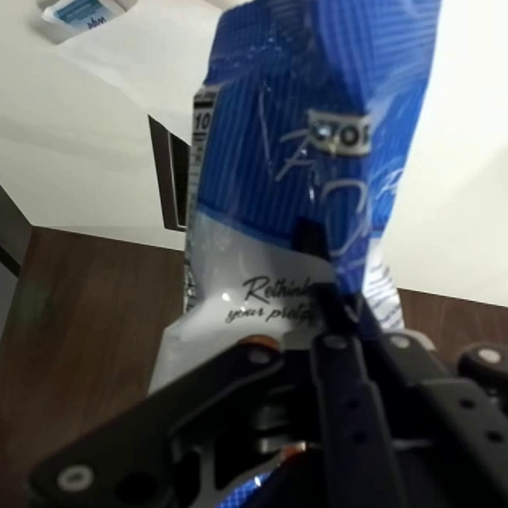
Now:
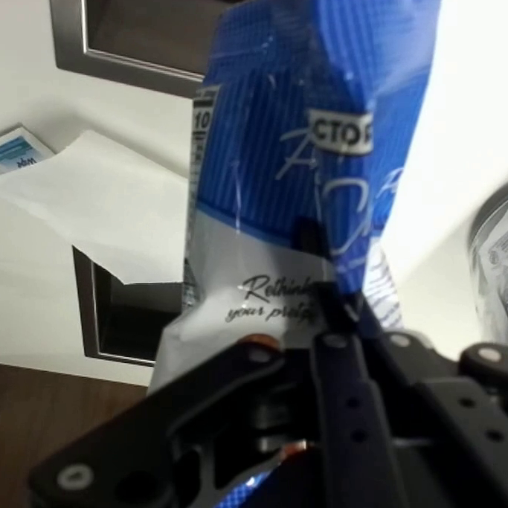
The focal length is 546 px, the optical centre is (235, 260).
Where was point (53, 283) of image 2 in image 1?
[131, 155]
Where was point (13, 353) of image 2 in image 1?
[97, 225]
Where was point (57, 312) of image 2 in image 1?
[136, 185]
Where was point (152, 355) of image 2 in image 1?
hidden
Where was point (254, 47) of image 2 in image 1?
moved
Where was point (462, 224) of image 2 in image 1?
out of view
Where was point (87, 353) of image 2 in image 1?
[167, 226]
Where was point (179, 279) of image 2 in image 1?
hidden
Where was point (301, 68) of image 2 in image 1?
moved
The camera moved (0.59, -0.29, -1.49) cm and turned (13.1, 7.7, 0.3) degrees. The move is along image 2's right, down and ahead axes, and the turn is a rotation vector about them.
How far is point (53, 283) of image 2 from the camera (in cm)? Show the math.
In image 1: (131, 155)
Lens distortion: small
With the camera's turn undone = (131, 155) rotated by (-13.1, -7.7, -0.3) degrees = (55, 281)
Parallax in x = 55 − 53 = 2 px, too small to triangulate
Depth by eye ≈ 55.4 cm
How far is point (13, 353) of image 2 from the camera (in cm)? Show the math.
In image 1: (97, 225)
Lens distortion: small
With the camera's turn undone = (97, 225) rotated by (-13.1, -7.7, -0.3) degrees = (13, 353)
Parallax in x = 13 − 13 = 0 px, too small to triangulate
Depth by eye ≈ 74.4 cm
